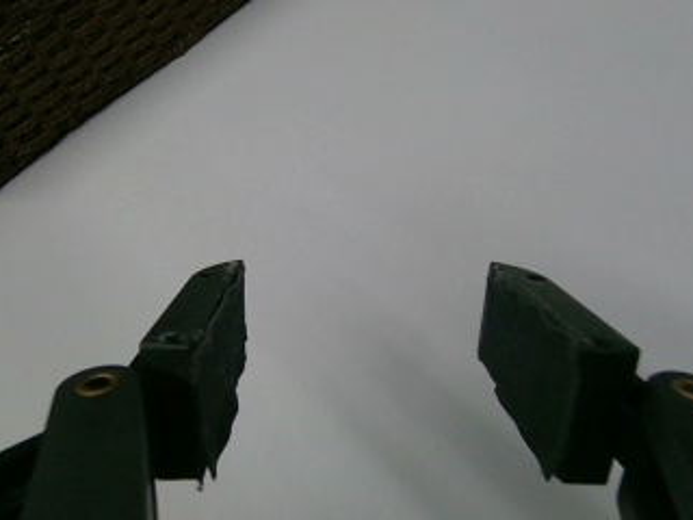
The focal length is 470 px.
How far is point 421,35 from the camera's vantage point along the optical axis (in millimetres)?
302

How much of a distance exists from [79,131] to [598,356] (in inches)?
15.09

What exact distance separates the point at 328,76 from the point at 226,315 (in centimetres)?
25.6

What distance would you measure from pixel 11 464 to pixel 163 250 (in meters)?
0.207

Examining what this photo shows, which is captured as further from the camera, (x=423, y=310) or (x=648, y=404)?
(x=423, y=310)

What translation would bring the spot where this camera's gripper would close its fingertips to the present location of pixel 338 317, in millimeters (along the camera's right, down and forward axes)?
(-5, 18, 92)

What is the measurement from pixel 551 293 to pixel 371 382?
109mm

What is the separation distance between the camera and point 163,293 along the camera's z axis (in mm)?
237

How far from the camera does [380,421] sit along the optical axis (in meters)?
0.176

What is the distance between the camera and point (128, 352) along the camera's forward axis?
222mm

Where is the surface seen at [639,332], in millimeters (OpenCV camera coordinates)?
(103, 26, 171)

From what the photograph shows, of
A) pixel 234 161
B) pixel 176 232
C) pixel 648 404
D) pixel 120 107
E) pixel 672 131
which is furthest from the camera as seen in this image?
pixel 120 107

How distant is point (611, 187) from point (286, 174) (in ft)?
0.516

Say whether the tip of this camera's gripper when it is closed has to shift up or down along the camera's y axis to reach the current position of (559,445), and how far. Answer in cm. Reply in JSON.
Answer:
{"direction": "down", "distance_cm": 2.3}

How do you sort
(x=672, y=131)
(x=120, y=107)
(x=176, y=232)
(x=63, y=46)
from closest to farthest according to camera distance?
1. (x=672, y=131)
2. (x=176, y=232)
3. (x=63, y=46)
4. (x=120, y=107)

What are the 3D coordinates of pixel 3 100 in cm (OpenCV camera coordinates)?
(-23.2, -10.8, 30.3)

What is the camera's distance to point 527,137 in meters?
0.233

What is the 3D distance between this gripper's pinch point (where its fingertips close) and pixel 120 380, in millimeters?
60

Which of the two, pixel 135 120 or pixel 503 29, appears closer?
pixel 503 29

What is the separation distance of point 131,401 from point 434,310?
0.149m

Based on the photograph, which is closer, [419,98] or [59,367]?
[59,367]

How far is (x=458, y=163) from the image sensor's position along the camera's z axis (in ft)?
0.772

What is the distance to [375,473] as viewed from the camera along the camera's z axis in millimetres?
166

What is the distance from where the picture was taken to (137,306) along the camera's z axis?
0.237 meters

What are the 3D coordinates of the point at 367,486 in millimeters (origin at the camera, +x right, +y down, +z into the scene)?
(7, 79, 165)

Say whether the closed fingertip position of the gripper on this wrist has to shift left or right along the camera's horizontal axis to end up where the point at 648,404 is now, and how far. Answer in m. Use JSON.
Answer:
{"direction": "right", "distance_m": 0.040}

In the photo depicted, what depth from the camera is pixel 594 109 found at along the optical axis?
0.232 m
